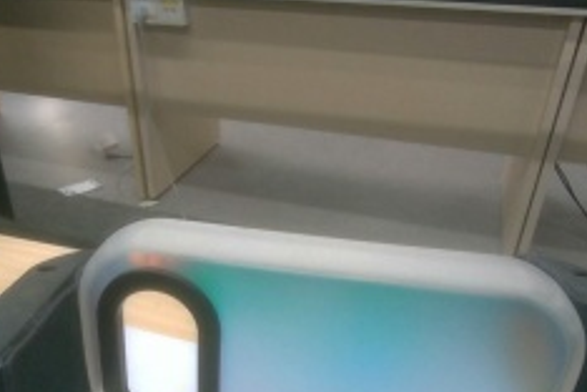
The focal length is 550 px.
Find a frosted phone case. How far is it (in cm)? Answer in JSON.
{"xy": [392, 358], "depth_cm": 7.7}
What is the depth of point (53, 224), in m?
1.774
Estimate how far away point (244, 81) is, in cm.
157.9
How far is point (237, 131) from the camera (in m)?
2.433
